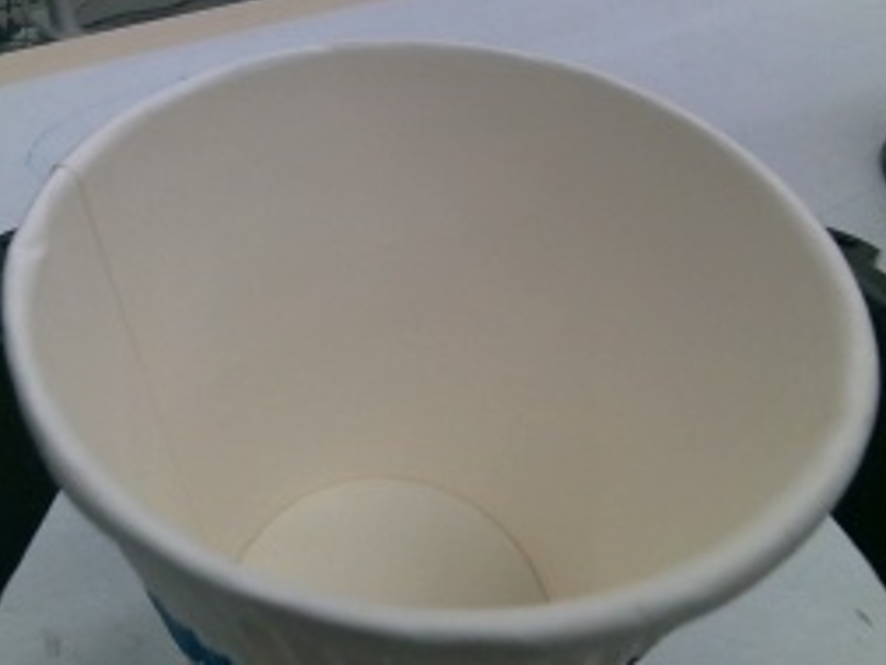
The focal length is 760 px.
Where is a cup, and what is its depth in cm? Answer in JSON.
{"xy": [428, 351], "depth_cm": 11.8}
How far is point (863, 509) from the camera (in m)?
0.076
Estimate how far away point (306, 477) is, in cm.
13.2
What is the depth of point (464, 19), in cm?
33.7
